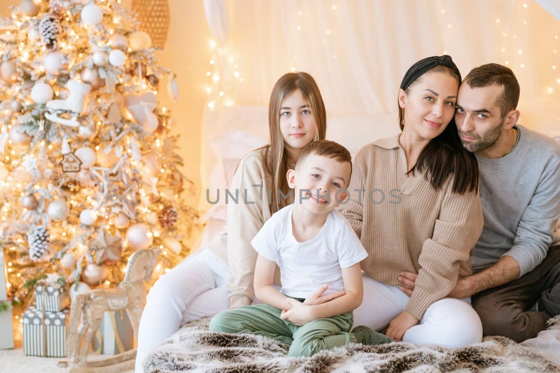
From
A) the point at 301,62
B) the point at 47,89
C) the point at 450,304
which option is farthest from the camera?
the point at 301,62

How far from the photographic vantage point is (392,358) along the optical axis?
4.40 ft

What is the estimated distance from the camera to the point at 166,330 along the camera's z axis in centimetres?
168

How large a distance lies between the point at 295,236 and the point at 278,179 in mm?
304

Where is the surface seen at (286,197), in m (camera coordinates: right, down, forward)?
(0.02, 0.04, 1.92)

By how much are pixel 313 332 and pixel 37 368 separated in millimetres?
1429

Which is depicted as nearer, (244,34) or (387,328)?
(387,328)

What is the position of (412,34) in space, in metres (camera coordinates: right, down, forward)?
(0.66, -0.75, 2.84)

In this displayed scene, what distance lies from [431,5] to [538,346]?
182 centimetres

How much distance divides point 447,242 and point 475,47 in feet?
4.81

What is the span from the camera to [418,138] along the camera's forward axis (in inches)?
71.9

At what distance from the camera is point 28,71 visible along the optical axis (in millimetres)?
2543

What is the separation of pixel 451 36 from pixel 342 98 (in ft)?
2.01

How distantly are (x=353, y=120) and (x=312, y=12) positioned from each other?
2.09ft

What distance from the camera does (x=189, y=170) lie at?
138 inches

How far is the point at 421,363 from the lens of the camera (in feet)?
4.47

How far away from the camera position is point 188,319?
70.2 inches

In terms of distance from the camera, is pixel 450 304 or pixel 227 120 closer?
pixel 450 304

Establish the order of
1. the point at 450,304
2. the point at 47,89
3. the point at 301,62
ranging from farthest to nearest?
the point at 301,62, the point at 47,89, the point at 450,304

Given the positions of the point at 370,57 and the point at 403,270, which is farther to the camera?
the point at 370,57

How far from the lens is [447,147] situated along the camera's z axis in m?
1.80

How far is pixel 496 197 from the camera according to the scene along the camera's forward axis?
195cm

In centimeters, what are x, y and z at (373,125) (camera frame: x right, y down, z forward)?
(42, -27, 260)
